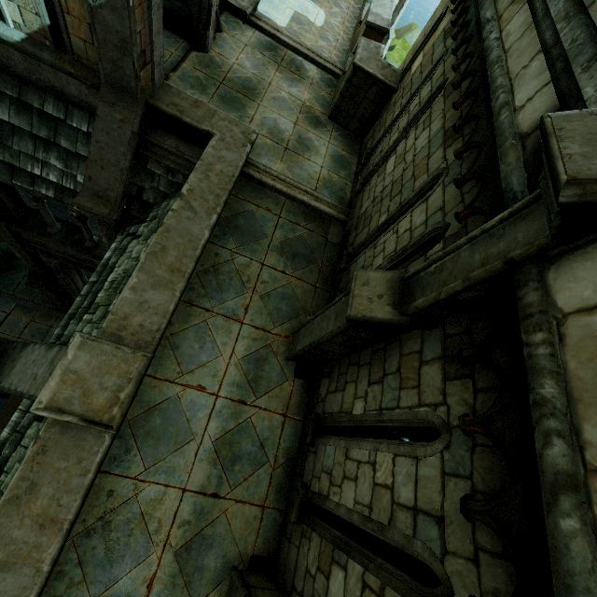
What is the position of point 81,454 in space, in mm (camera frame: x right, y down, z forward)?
(-2461, 1773, 3387)

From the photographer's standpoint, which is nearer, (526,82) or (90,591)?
(526,82)

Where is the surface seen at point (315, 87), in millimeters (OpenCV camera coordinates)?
(503, -6155, 8695)

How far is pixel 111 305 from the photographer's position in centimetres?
513

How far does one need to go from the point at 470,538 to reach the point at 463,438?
61cm

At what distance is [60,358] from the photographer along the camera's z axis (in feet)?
12.4

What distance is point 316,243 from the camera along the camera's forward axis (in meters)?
6.66

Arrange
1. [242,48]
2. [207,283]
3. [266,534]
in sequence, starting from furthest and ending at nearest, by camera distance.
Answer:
[242,48]
[207,283]
[266,534]

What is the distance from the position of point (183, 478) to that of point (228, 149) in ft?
18.7

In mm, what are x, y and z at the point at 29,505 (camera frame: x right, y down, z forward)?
(-2787, 2140, 3092)

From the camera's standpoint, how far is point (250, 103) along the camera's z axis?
742 centimetres

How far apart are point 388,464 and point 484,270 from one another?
200 cm

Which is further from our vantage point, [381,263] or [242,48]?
[242,48]

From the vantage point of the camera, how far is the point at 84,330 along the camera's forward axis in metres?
5.08

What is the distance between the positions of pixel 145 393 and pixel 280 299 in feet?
8.98

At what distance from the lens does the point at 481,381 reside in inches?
90.5

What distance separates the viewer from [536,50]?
2.77m

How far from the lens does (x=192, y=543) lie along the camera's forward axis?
3.99m

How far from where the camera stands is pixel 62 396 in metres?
3.37

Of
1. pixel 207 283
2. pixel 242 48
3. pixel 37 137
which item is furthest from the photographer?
pixel 242 48

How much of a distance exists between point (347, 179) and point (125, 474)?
7.50 metres

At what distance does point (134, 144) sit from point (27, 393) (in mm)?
4585
